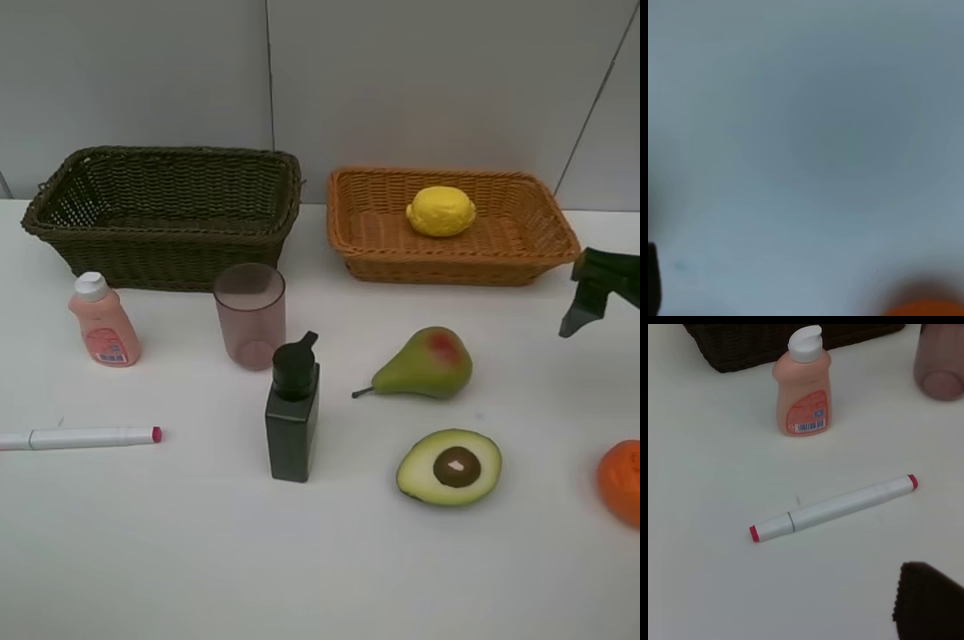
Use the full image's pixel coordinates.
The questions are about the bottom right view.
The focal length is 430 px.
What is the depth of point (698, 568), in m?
0.375
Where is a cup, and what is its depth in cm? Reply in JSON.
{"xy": [943, 354], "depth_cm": 40.4}
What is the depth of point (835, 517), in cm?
38.5
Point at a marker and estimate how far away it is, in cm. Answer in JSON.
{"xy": [834, 507], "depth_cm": 38.3}
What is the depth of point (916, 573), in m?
0.105
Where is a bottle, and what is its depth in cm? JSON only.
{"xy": [804, 396], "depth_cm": 40.1}
